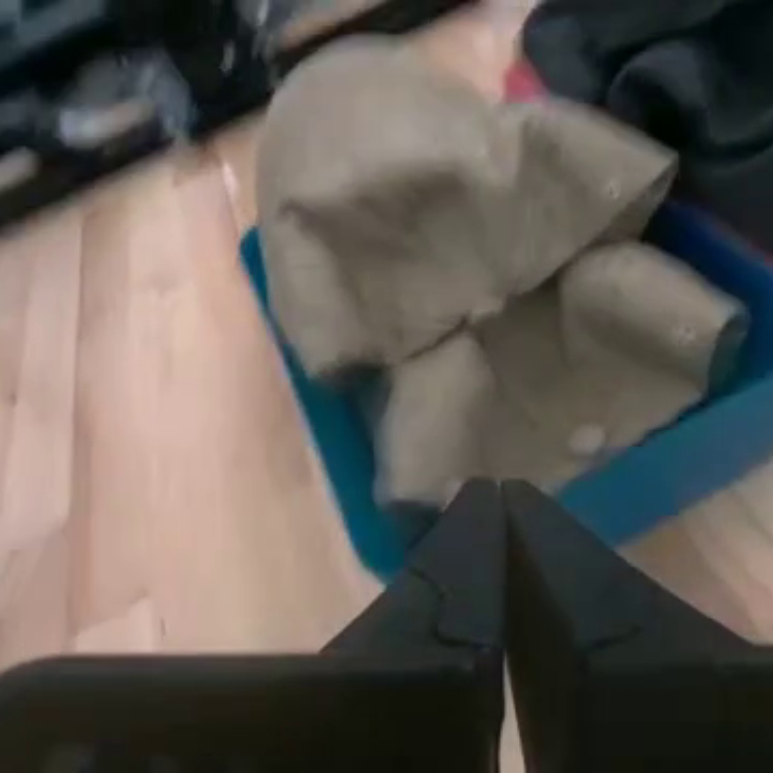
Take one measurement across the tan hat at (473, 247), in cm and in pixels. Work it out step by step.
True size ≈ 17.6 cm
Endpoints: (294, 353), (655, 142)
Size in the image = √((655 - 294)² + (353 - 142)²) = 418 px
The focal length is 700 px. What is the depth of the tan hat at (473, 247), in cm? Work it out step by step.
Distance = focal length · true size / size in the image = 700 · 17.6 / 418 = 29.5 cm
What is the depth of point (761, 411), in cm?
24.9
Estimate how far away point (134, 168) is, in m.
0.679
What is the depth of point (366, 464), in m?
0.296
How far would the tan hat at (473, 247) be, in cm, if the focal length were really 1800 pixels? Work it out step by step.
Distance = focal length · true size / size in the image = 1800 · 17.6 / 418 = 75.8 cm
